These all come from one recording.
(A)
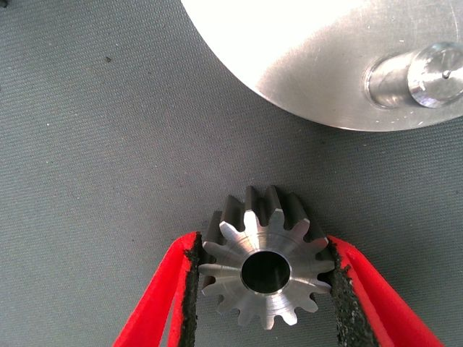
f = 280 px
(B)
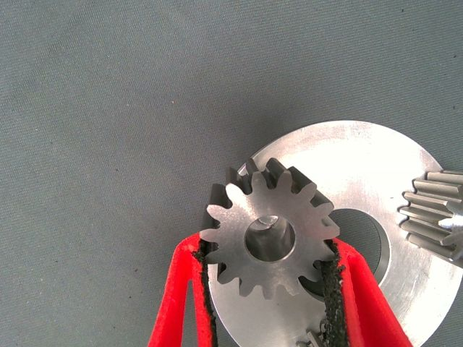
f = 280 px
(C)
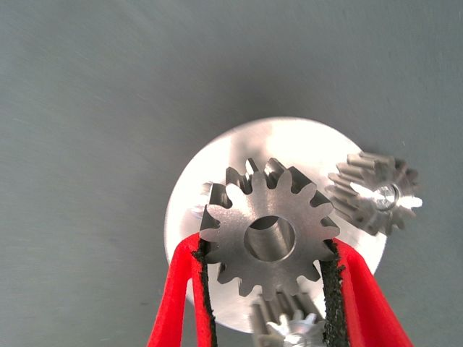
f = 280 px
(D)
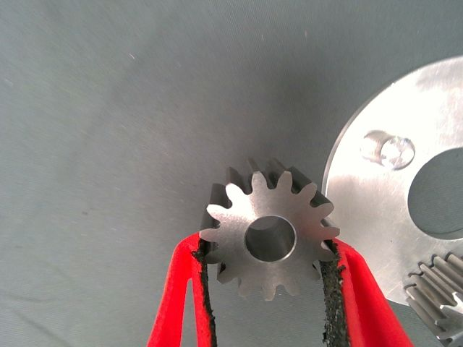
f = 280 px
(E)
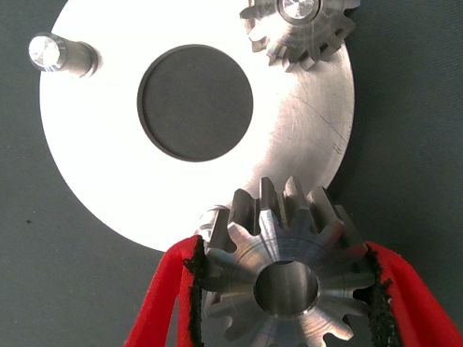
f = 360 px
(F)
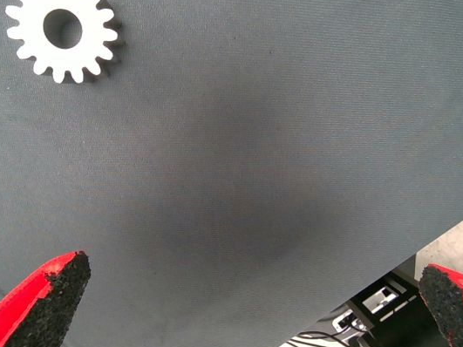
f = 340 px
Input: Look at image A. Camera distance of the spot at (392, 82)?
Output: 2.8 inches
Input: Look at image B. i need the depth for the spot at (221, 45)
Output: 5.1 inches
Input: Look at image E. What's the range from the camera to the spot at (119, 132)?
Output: 6.3 inches
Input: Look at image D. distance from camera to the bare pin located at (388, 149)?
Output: 4.6 inches
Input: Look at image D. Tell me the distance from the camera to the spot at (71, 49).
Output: 5.4 inches
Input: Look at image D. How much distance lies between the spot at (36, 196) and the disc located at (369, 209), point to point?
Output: 7.2 inches
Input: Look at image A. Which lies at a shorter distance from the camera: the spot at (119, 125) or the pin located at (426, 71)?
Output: the pin located at (426, 71)
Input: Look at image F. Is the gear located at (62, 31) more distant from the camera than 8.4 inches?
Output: nope
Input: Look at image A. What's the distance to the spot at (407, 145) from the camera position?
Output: 3.8 inches
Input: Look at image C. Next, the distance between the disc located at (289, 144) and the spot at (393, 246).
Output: 4.0 inches
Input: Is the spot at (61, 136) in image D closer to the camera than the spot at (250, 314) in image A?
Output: nope
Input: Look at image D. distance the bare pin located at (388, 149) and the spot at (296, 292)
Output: 2.8 inches
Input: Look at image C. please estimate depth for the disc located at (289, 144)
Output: 6.2 inches
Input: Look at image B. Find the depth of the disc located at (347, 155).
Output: 5.2 inches
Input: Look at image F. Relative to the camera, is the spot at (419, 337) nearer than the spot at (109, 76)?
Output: nope
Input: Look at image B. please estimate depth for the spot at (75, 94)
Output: 4.9 inches
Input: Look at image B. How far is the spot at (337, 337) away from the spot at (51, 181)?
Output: 5.1 inches
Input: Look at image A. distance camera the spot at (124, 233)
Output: 4.4 inches
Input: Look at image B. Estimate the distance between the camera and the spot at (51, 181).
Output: 5.0 inches
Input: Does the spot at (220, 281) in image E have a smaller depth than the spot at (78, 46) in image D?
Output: yep
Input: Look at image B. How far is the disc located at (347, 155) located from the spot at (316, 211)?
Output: 2.4 inches
